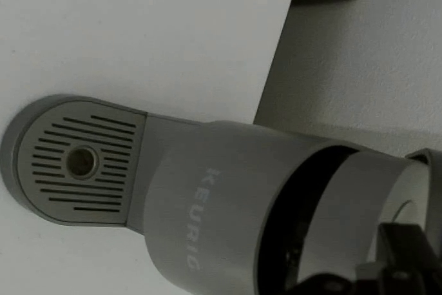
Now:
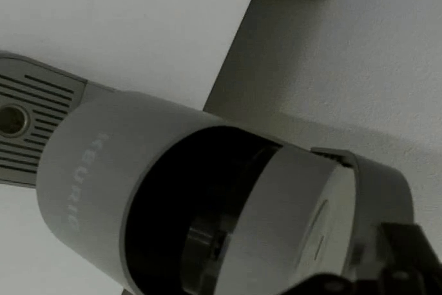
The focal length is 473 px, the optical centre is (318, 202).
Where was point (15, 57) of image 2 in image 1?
[81, 98]
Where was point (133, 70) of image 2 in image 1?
[187, 97]
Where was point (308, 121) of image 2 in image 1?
[347, 127]
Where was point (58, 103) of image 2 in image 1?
[123, 139]
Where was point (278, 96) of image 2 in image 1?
[313, 106]
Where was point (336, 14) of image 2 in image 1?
[363, 17]
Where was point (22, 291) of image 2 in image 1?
out of view
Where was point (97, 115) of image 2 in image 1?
[200, 150]
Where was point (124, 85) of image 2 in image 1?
[179, 114]
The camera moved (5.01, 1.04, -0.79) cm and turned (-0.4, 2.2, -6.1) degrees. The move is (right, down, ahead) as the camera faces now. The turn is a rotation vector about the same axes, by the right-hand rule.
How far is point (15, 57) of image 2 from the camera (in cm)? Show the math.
Same point in image 1: (81, 98)
Lens distortion: small
With the camera's turn undone = (81, 98) rotated by (0.4, -2.2, 6.1) degrees = (70, 66)
Disparity in x = 70 - 15 = 55 px
Pixels from centre = 70 - 318 = -248 px
Depth = (focal length · move right - pixels from centre · move ahead) / disparity = (473 · 5.01 - (-248) · (-0.79)) / 55 = (2369.73 - 195.92) / 55 = 2173.81 / 55 = 39.5 cm
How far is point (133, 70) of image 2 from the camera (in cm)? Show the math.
Same point in image 1: (187, 97)
Lens distortion: small
With the camera's turn undone = (187, 97) rotated by (0.4, -2.2, 6.1) degrees = (179, 78)
Disparity in x = 179 - 133 = 46 px
Pixels from centre = 179 - 318 = -139 px
Depth = (focal length · move right - pixels from centre · move ahead) / disparity = (473 · 5.01 - (-139) · (-0.79)) / 46 = (2369.73 - 109.81) / 46 = 2259.92 / 46 = 49.1 cm
